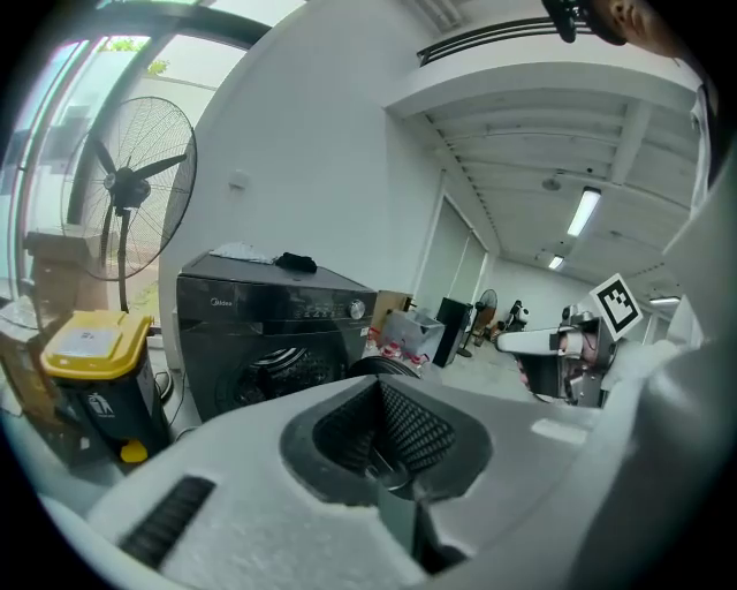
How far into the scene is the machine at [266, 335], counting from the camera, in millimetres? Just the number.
401
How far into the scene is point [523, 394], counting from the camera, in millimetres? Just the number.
1990
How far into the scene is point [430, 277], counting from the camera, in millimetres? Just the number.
2641
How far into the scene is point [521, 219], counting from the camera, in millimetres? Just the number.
2548
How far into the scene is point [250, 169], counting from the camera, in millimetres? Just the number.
777
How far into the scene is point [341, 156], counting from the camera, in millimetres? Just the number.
1101
